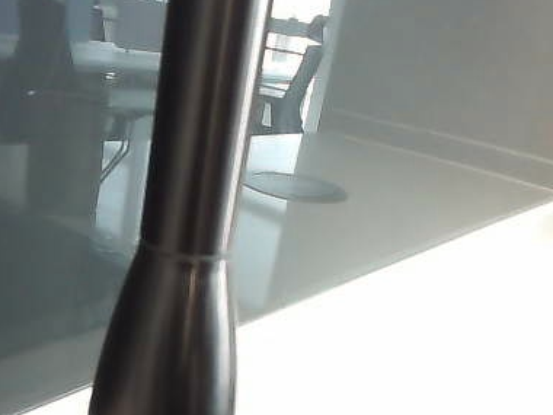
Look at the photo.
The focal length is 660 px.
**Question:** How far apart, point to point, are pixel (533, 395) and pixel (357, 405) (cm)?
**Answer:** 12.6 centimeters

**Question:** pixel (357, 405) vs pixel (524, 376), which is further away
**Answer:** pixel (524, 376)

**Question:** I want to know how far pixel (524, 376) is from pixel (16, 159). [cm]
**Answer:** 36.6 centimeters

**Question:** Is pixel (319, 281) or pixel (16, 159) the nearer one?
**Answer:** pixel (16, 159)

